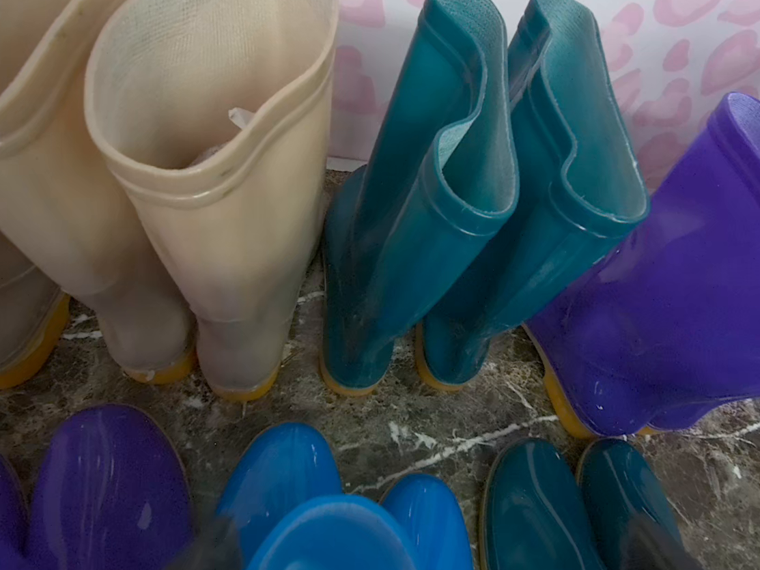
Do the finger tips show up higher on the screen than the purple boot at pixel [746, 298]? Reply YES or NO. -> NO.
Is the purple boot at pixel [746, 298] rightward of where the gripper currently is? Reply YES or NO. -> YES.
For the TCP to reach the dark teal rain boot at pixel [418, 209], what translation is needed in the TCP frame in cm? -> Left 0.4 cm, up 2.4 cm and forward 12.7 cm.
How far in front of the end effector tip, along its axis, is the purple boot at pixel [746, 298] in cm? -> Roughly 17.2 cm.
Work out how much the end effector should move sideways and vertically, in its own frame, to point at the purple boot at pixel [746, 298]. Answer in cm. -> Right 18.7 cm and down 4.3 cm.
